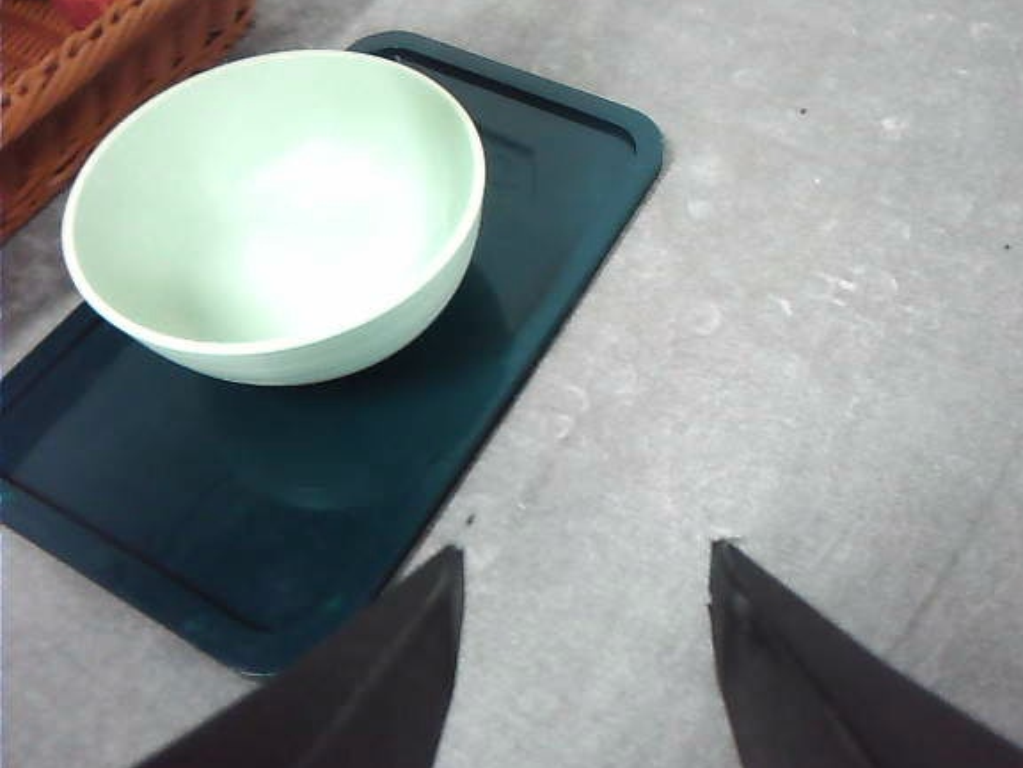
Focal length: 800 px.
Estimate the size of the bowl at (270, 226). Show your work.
Physical span ≈ 12.6 cm
Opposite edges: (64, 216), (478, 216)
Span in the image = 478 − 64 = 414 px
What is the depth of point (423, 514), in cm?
26.0
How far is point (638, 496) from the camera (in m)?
0.270
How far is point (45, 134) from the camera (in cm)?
30.7
